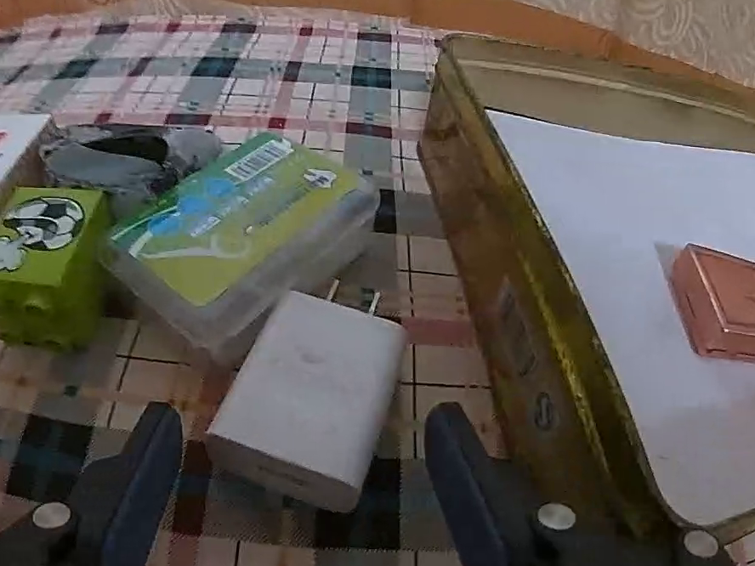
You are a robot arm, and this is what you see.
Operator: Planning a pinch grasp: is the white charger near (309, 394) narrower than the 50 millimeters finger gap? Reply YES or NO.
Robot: YES
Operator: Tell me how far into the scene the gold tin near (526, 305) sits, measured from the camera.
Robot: Estimated at 123 millimeters.
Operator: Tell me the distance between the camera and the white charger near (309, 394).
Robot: Estimated at 118 millimeters.
